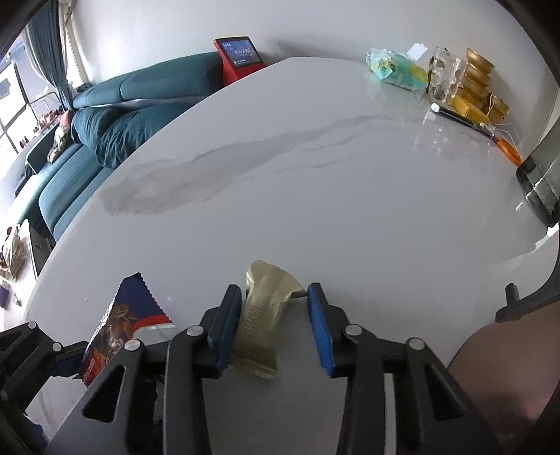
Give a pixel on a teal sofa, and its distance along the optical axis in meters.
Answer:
(123, 116), 0.805 meters

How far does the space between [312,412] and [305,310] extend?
0.063 metres

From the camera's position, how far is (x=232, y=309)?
0.098 metres

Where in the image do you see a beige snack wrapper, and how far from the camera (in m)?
(259,322), 0.103 m

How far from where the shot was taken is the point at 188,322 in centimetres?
11.8

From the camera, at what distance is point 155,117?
25.93 inches

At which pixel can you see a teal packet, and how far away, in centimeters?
(396,68), 29.8 centimeters

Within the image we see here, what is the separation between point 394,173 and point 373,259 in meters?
0.102

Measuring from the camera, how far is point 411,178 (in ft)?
0.584

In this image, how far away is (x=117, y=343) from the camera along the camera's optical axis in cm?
7.8

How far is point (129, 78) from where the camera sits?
2.325ft

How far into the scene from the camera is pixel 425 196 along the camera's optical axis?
0.165m

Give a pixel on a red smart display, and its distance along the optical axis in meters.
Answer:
(242, 58), 0.531 meters

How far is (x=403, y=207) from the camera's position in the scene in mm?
159

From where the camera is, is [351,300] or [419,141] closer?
[351,300]

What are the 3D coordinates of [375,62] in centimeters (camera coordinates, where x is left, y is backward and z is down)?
(-23.7, -34.4, -40.6)

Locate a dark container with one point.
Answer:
[543,182]

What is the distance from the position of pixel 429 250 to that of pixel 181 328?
185 mm

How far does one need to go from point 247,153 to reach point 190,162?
59 millimetres

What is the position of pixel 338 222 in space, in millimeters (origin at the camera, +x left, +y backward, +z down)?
(-47, -153, -8)

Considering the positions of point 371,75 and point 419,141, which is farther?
point 371,75

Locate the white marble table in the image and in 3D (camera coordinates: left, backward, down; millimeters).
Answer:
(315, 193), at (-33, -169, -33)

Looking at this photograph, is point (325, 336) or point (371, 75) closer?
point (325, 336)
